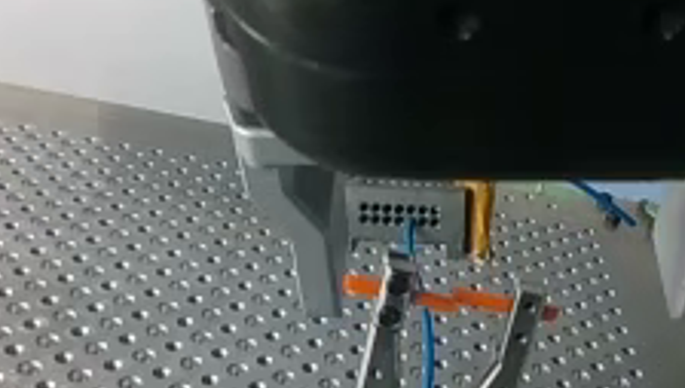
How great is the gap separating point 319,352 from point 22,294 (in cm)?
13.6

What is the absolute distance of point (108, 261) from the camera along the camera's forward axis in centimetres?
47.2

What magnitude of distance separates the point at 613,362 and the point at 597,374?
0.018 m

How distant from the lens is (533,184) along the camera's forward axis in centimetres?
64.9

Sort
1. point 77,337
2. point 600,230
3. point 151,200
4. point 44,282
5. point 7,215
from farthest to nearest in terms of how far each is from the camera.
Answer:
point 600,230 > point 151,200 > point 7,215 > point 44,282 > point 77,337

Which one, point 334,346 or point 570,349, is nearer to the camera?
point 334,346

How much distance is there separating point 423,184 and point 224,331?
0.167 m

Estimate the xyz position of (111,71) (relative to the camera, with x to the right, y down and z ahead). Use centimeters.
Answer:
(-26.9, -14.2, 113.9)

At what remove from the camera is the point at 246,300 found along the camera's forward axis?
457 mm

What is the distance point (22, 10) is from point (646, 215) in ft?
2.559

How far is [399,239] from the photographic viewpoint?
0.317 metres

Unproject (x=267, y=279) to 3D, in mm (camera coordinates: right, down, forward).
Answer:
(-38, 44, 482)

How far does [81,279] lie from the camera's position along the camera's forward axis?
0.455 m

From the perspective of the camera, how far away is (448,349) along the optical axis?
1.454 ft

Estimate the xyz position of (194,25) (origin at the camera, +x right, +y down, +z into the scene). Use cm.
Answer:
(-16.7, -19.0, 109.6)

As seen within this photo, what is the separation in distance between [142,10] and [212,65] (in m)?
0.096

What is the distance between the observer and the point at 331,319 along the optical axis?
1.484 feet

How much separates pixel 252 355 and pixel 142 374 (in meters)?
0.049

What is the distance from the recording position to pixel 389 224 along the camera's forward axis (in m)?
0.314

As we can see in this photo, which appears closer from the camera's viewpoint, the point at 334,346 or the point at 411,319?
the point at 334,346

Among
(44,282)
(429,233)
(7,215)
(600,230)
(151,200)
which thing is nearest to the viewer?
(429,233)

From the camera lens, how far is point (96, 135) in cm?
60.7

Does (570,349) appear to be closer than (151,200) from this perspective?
Yes
